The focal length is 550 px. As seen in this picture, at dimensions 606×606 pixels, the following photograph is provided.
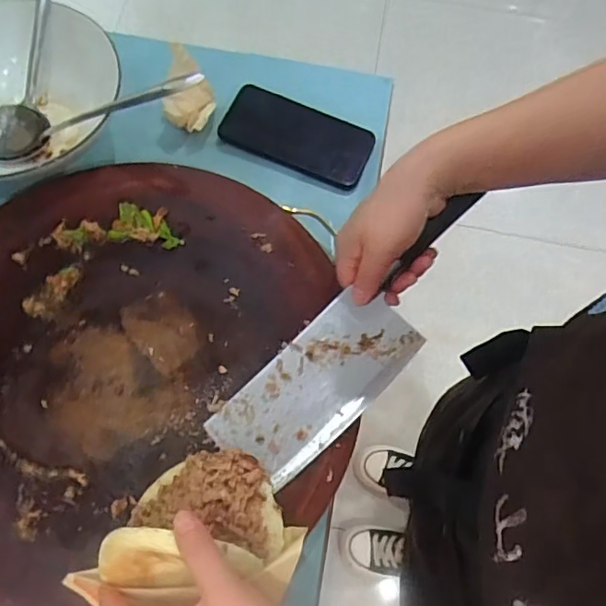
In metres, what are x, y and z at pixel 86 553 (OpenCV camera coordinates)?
(-0.160, 0.184, 0.401)

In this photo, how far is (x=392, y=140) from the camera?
1.809 meters

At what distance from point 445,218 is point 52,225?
0.344 meters

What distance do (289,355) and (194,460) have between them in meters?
0.109

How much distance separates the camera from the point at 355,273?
1.421 ft

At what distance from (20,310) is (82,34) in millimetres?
278

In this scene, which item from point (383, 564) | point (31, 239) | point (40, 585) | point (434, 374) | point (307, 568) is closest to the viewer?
point (40, 585)

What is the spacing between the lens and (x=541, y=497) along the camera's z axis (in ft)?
0.898

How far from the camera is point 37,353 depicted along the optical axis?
455 millimetres

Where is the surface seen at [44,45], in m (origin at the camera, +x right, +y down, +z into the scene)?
(-0.266, -0.265, 0.563)

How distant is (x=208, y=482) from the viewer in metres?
0.402

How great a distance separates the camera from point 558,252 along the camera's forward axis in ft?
5.099

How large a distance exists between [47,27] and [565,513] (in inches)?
24.12

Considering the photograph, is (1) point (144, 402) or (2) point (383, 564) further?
(2) point (383, 564)

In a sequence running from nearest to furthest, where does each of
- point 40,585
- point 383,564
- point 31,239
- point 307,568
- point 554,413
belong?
1. point 554,413
2. point 40,585
3. point 307,568
4. point 31,239
5. point 383,564

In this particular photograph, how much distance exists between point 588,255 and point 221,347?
1.378 meters

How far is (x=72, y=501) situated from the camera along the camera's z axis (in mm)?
417

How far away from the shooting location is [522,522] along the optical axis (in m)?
0.282

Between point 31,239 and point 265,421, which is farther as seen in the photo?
point 31,239

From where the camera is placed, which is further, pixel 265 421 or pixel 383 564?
pixel 383 564

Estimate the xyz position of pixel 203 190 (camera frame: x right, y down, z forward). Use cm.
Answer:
(-9.2, -10.5, 50.8)

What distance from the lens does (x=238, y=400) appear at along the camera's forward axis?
1.439 feet

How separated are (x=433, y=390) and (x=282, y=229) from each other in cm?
93.5
